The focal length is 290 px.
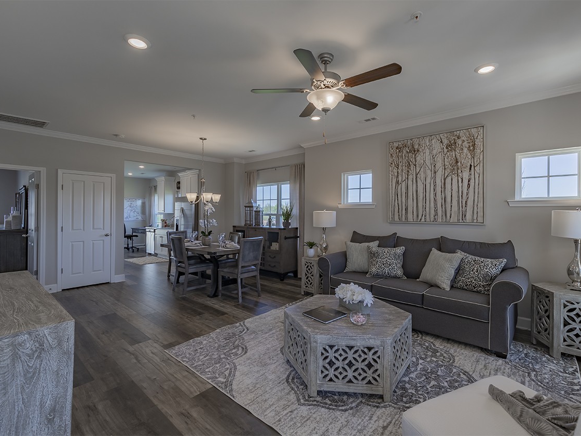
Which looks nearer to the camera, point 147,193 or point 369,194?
point 369,194

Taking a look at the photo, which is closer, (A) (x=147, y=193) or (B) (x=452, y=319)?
(B) (x=452, y=319)

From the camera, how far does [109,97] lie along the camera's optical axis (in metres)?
3.32

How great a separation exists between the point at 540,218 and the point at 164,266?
7.28 m

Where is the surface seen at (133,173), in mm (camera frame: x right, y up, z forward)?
(-5070, 1445, 9250)

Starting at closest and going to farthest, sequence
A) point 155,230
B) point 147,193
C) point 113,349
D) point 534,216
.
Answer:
1. point 113,349
2. point 534,216
3. point 155,230
4. point 147,193

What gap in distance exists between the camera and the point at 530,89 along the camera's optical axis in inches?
125

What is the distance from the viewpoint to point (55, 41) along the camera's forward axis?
2.26m

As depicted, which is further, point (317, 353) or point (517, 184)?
point (517, 184)

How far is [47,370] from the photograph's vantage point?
123cm

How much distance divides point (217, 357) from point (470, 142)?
12.7 ft

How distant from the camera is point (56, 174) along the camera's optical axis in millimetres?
4778

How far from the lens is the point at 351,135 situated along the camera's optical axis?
485 cm

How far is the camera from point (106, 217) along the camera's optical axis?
5.38 meters

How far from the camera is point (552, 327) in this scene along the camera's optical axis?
273 cm

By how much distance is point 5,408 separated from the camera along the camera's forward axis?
115 centimetres

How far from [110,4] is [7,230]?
589 centimetres

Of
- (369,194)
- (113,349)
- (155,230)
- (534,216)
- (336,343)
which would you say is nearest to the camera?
(336,343)

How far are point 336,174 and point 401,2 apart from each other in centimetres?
330

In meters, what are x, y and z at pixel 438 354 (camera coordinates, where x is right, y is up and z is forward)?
(1.41, -1.30, 2.77)

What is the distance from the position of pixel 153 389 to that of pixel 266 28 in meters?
2.84

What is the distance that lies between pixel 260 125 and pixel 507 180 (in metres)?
3.37

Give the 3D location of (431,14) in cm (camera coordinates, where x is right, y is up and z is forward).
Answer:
(97, 139, 199)
